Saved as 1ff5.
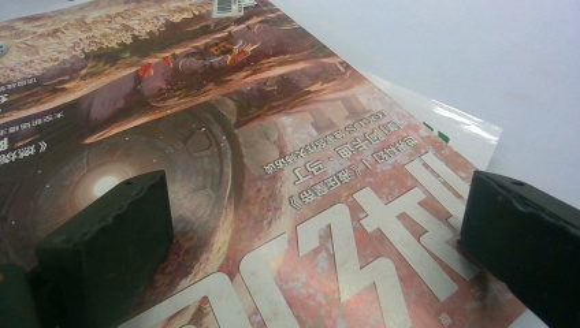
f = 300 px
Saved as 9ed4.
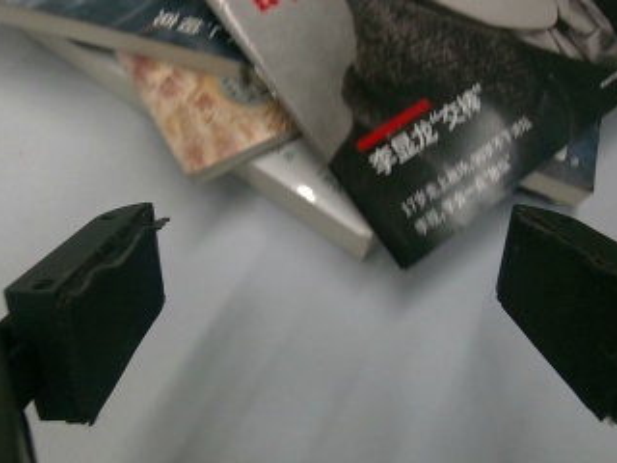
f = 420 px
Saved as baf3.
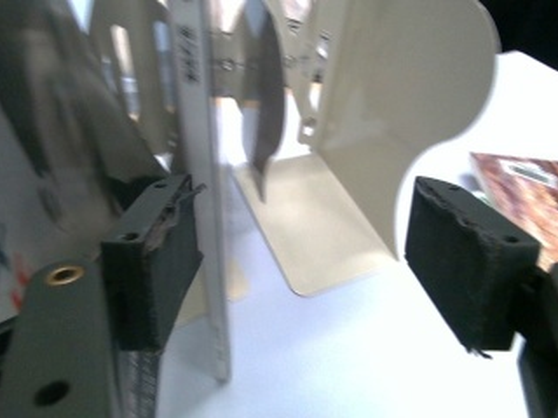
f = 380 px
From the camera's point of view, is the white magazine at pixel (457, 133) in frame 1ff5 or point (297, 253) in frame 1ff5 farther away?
the white magazine at pixel (457, 133) in frame 1ff5
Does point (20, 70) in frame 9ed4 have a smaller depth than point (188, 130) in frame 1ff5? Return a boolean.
false
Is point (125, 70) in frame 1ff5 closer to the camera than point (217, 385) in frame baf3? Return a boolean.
true
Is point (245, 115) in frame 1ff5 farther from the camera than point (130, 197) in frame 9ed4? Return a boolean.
false
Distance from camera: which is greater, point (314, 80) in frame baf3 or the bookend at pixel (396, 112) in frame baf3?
point (314, 80) in frame baf3
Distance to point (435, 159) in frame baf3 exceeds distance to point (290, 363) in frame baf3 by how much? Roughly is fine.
15 centimeters
